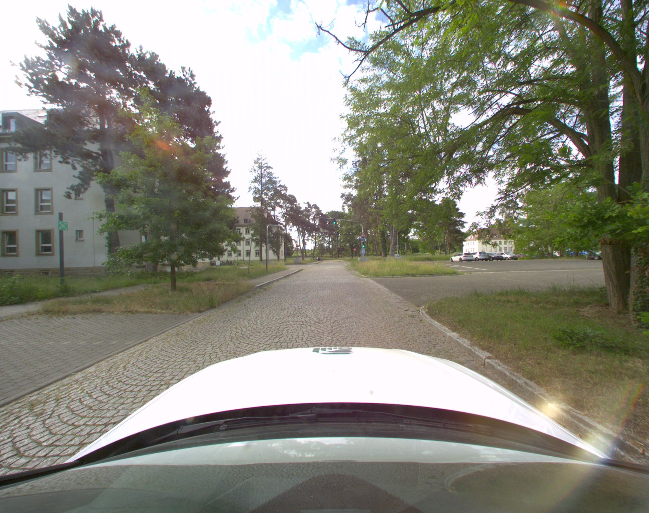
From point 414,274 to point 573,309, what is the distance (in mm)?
11694

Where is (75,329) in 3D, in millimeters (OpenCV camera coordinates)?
(-6067, 1740, 5804)

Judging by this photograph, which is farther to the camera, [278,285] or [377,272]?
[377,272]

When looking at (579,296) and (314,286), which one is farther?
(314,286)

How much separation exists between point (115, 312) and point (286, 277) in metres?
12.8

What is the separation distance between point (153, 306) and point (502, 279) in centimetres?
1559

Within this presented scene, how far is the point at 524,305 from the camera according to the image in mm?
5608

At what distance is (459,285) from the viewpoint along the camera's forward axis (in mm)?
11060

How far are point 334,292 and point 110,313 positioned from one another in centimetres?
742

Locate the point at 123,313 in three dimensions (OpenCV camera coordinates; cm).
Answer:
(-620, 175, 730)

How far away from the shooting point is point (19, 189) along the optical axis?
2038cm

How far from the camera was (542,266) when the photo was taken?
2045 cm

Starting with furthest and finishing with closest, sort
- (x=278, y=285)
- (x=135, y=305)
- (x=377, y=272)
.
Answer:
1. (x=377, y=272)
2. (x=278, y=285)
3. (x=135, y=305)

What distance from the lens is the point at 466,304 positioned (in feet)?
19.7

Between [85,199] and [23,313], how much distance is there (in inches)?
723

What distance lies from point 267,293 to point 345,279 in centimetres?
630

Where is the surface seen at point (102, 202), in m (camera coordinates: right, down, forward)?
(-18.88, -4.35, 20.26)

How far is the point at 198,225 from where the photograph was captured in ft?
33.6

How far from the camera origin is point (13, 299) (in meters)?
8.68

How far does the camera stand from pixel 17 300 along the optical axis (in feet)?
28.9

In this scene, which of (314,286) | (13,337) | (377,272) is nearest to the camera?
(13,337)

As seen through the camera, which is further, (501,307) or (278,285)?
(278,285)

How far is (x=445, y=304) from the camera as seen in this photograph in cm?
636
